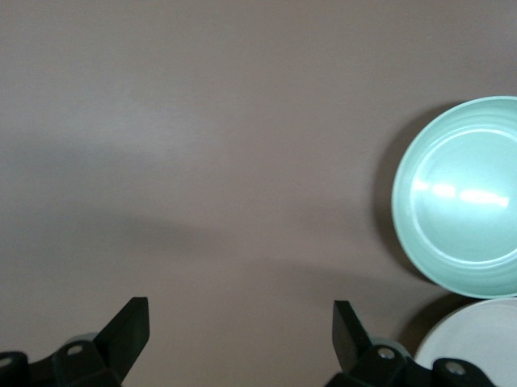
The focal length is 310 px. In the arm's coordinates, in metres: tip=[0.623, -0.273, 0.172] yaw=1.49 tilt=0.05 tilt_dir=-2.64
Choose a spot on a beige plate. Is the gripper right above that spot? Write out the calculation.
Beige plate: at (477, 347)
Spot straight below the gripper: (256, 247)
Offset right in the picture ≈ 0.235 m
Offset up in the picture ≈ -0.109 m
Picture right, in the arm's axes = (cos(yaw), sin(yaw)) = (cos(1.49), sin(1.49)) = (0.081, 0.997)
Picture up, in the arm's axes = (-sin(yaw), cos(yaw)) = (-0.997, 0.081)
Move = offset right × picture right + offset up × picture up = 0.235 × (0.081, 0.997) + (-0.109) × (-0.997, 0.081) = (0.128, 0.225) m
New position = tip + move = (0.623, -0.273) + (0.128, 0.225) = (0.751, -0.048) m
Distance to move = √(0.128² + 0.225²) = 0.259 m
Lined up (within 0.02 m)? 0.259 ≥ 0.02, so no
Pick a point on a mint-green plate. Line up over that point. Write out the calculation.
Mint-green plate: at (460, 198)
Spot straight below the gripper: (256, 247)
Offset right in the picture ≈ 0.214 m
Offset up in the picture ≈ 0.050 m
Picture right, in the arm's axes = (cos(yaw), sin(yaw)) = (cos(1.49), sin(1.49)) = (0.081, 0.997)
Picture up, in the arm's axes = (-sin(yaw), cos(yaw)) = (-0.997, 0.081)
Move = offset right × picture right + offset up × picture up = 0.214 × (0.081, 0.997) + 0.050 × (-0.997, 0.081) = (-0.033, 0.217) m
New position = tip + move = (0.623, -0.273) + (-0.033, 0.217) = (0.590, -0.056) m
Distance to move = √((-0.033)² + 0.217²) = 0.219 m
Lined up before moving (within 0.02 m)? 0.219 ≥ 0.02, so no
